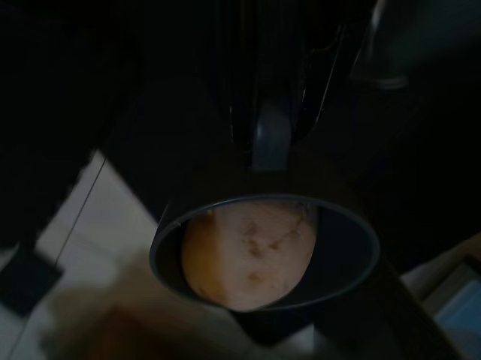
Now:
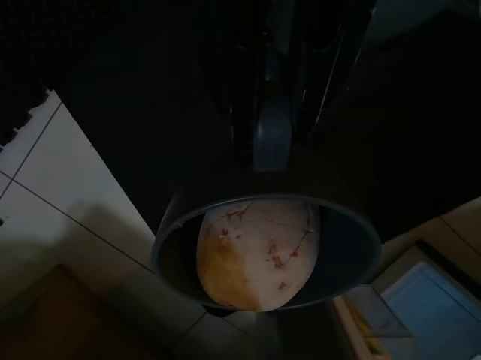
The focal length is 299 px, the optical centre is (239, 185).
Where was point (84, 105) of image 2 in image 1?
[124, 162]
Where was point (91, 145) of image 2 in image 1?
[133, 196]
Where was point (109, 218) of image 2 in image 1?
hidden
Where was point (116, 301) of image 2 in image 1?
[168, 336]
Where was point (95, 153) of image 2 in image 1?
[137, 202]
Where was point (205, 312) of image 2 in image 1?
[251, 344]
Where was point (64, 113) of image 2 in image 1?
[108, 170]
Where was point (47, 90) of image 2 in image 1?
[92, 151]
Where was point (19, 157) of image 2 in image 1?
[74, 212]
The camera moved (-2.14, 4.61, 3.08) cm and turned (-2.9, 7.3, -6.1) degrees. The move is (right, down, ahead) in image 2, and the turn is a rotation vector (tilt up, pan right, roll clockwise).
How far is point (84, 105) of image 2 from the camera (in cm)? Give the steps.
In image 1: (124, 162)
Lens distortion: small
Without the rotation = (124, 162) rotated by (2.9, -7.3, 6.1) degrees = (81, 130)
Disparity in y = 130 − 105 = 25 px
Pixels from centre = 130 − 185 = -55 px
Depth = (focal length × move down − pixels from centre × move ahead) / disparity = (299 × 4.61 − (-55) × 3.08) / 25 = (1378.39 − (-169.4)) / 25 = 1547.79 / 25 = 61.9 cm
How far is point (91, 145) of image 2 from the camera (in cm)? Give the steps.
In image 1: (133, 196)
Lens distortion: small
Without the rotation = (133, 196) rotated by (2.9, -7.3, 6.1) degrees = (88, 167)
Disparity in y = 167 − 145 = 22 px
Pixels from centre = 167 − 185 = -18 px
Depth = (focal length × move down − pixels from centre × move ahead) / disparity = (299 × 4.61 − (-18) × 3.08) / 22 = (1378.39 − (-55.44)) / 22 = 1433.83 / 22 = 65.2 cm
